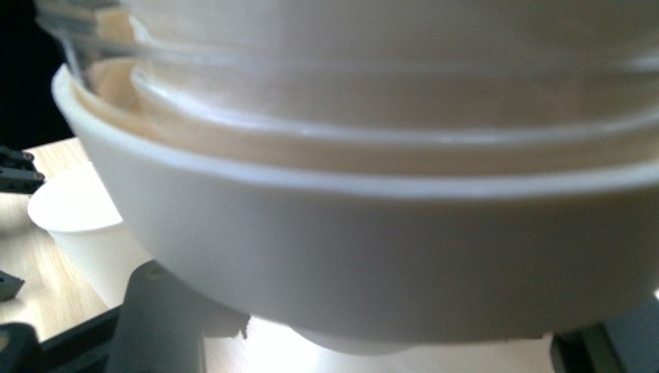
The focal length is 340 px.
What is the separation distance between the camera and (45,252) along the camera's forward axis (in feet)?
0.903

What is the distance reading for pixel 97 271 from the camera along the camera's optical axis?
0.587 feet

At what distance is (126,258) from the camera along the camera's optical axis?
0.576 feet

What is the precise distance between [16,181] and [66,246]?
0.179 metres

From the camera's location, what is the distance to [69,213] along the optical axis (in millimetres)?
178

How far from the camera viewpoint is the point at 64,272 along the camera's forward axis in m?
0.258

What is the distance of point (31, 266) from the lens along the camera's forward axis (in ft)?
0.858

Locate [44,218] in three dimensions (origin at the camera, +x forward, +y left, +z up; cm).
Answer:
(17.0, 14.4, -1.6)

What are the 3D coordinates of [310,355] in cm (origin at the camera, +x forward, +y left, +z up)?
(19.2, 1.1, -9.7)

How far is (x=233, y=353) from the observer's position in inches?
8.01

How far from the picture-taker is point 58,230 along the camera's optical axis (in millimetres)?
163

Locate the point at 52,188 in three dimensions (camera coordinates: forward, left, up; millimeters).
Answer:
(187, 155, -2)

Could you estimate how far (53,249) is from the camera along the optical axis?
27.8 cm
